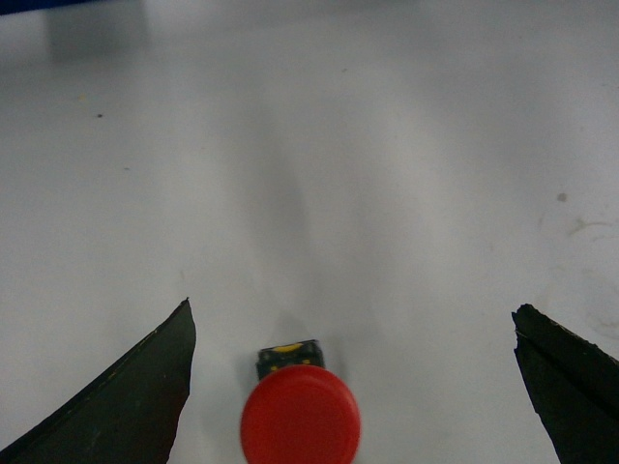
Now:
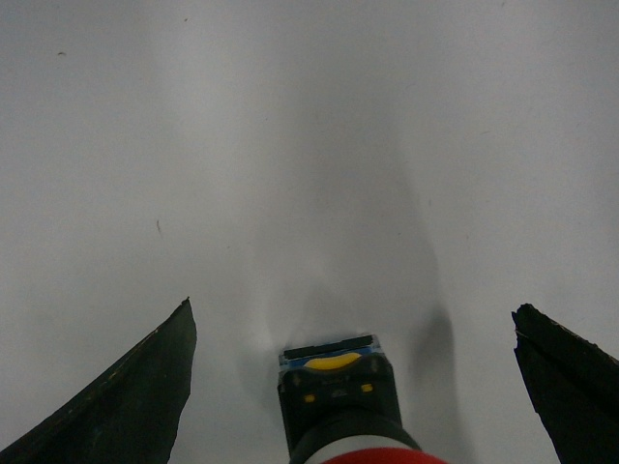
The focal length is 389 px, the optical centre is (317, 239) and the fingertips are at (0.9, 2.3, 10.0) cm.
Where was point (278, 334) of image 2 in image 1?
[258, 340]
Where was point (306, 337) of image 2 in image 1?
[277, 341]
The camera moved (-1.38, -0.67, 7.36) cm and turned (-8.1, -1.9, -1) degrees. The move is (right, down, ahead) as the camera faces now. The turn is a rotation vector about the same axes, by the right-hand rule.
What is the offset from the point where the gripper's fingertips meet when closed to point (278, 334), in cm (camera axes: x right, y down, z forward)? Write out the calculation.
Match in image 1: (258, 340)
Lens distortion: small
With the camera's turn undone = (258, 340) rotated by (8.1, 1.9, 1) degrees = (271, 282)
Parallax in y = 282 - 334 = -52 px
Pixels from centre = 282 - 239 = 43 px
Depth = (focal length * move down - pixels from centre * move ahead) / parallax = (389 * (-0.67) - 43 * 7.36) / (-52) = (-260.63 - 316.48) / (-52) = -577.11 / (-52) = 11.1 cm
Right of the camera = (x - centre x) * depth / focal length = (278 - 317) * 11.1 / 389 = -1.1 cm
Down from the camera = (y - centre y) * depth / focal length = (334 - 239) * 11.1 / 389 = 2.7 cm
From the fingertips = (right, down, depth) - fingertips = (-1.1, 2.7, 11.1) - (0.9, 2.3, 10.0) = (-2.0, 0.4, 1.1) cm
Between the fingers? maybe
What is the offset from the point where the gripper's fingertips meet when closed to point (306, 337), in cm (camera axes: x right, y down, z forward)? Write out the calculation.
Match in image 1: (277, 341)
Lens distortion: small
With the camera's turn undone = (277, 341) rotated by (8.1, 1.9, 1) degrees = (290, 283)
Parallax in y = 283 - 337 = -54 px
Pixels from centre = 283 - 239 = 44 px
Depth = (focal length * move down - pixels from centre * move ahead) / parallax = (389 * (-0.67) - 44 * 7.36) / (-54) = (-260.63 - 323.84) / (-54) = -584.47 / (-54) = 10.8 cm
Right of the camera = (x - centre x) * depth / focal length = (306 - 317) * 10.8 / 389 = -0.3 cm
Down from the camera = (y - centre y) * depth / focal length = (337 - 239) * 10.8 / 389 = 2.7 cm
From the fingertips = (right, down, depth) - fingertips = (-0.3, 2.7, 10.8) - (0.9, 2.3, 10.0) = (-1.2, 0.4, 0.8) cm
Between the fingers? yes
